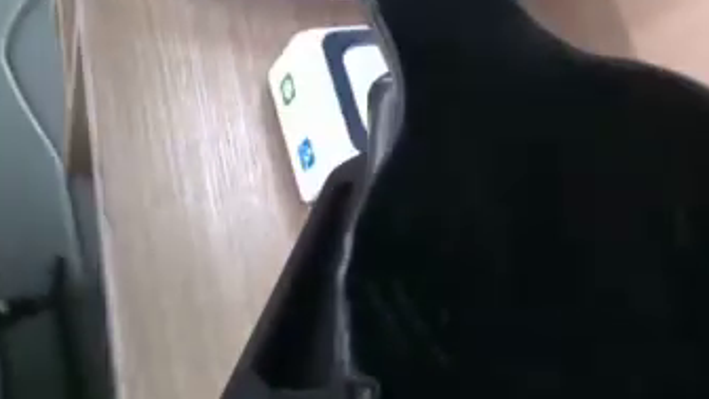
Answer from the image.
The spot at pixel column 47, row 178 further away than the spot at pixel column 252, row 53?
Yes
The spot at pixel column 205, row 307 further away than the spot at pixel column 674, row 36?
No
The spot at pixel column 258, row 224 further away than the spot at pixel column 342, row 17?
No
